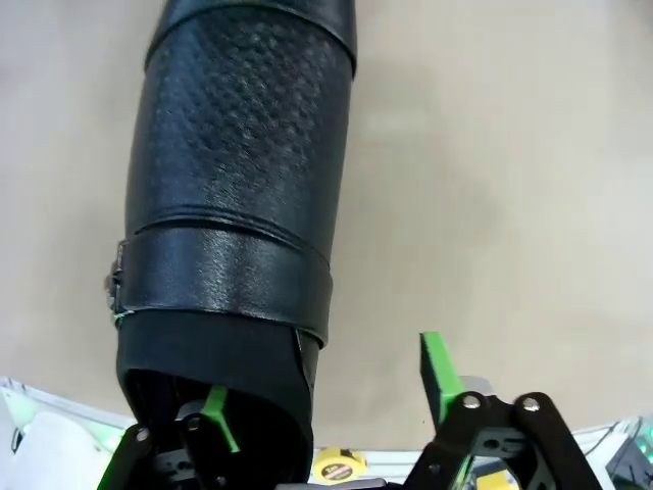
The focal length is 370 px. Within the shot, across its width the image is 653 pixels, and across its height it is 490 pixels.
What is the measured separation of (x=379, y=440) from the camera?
236 millimetres

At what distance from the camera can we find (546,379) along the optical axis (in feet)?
0.746

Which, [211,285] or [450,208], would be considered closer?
[211,285]

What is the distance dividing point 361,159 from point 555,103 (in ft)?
0.365

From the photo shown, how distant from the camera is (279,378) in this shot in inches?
3.80

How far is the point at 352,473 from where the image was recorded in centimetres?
41.9

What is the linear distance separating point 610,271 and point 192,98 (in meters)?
0.259

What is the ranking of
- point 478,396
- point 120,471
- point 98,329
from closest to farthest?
point 120,471
point 478,396
point 98,329

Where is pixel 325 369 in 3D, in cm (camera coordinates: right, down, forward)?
(-0.1, 6.9, 21.0)

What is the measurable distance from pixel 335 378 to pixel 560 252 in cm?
15.5

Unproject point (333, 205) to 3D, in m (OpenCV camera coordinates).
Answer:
(0.002, -0.015, 0.125)

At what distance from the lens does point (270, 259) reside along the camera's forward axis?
0.344 feet

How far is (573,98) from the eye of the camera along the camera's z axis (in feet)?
0.520

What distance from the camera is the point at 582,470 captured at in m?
0.067

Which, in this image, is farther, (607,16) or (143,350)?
(607,16)

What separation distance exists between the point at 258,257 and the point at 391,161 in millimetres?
93

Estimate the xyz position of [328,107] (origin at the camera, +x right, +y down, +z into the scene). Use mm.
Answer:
(0, -50, 122)

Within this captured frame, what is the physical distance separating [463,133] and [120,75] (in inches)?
6.66

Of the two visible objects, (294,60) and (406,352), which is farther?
(406,352)

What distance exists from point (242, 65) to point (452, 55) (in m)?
0.102

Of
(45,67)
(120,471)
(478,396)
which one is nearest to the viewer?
(120,471)

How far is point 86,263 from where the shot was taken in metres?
0.180

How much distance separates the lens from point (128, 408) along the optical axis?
0.219 m
